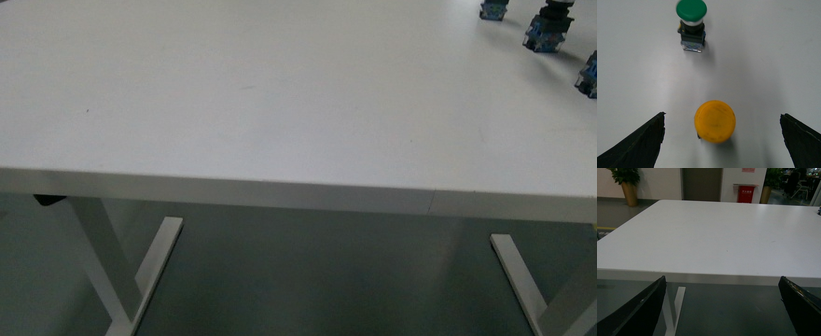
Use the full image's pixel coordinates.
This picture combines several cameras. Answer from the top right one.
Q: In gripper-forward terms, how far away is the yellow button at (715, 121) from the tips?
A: I'd say 0.5 inches.
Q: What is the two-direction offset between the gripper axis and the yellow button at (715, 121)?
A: 0.1 inches to the left and 0.7 inches down in the end effector's frame.
